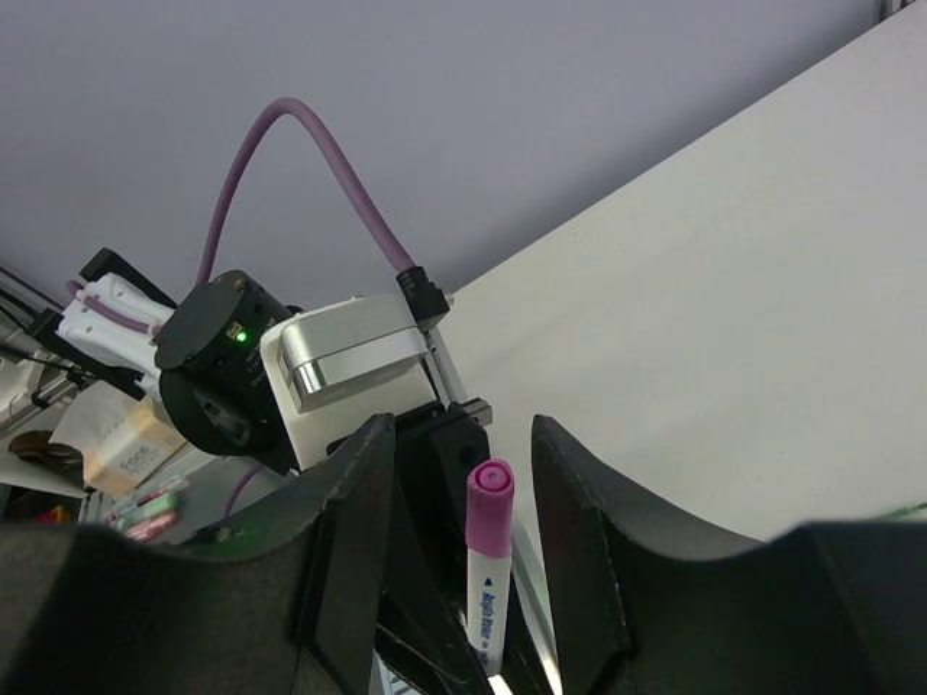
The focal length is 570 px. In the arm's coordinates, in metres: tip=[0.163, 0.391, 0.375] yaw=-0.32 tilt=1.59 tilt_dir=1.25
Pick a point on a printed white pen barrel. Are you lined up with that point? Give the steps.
Printed white pen barrel: pixel (490, 484)
Going straight down, the gripper lands at: (697, 686)
Error right in the image ≈ 0.005 m, ignoring height (the point only appears left of the landing spot because of the viewpoint)
Error up in the image ≈ -0.014 m, ignoring height (the point only appears above the landing spot because of the viewpoint)
Image right, in the arm's axes = (cos(yaw), sin(yaw)) = (cos(-0.32), sin(-0.32)) = (0.949, -0.315)
Image up, in the arm's axes = (-sin(yaw), cos(yaw)) = (0.315, 0.949)
Move = error right × image right + error up × image up = 0.005 × (0.949, -0.315) + (-0.014) × (0.315, 0.949) = (0.000, -0.015) m
New position = tip + move = (0.163, 0.391) + (0.000, -0.015) = (0.163, 0.376) m
Length of the move = √(0.000² + (-0.015)²) = 0.015 m
Lined up (within 0.02 m)? 0.015 < 0.02, so yes
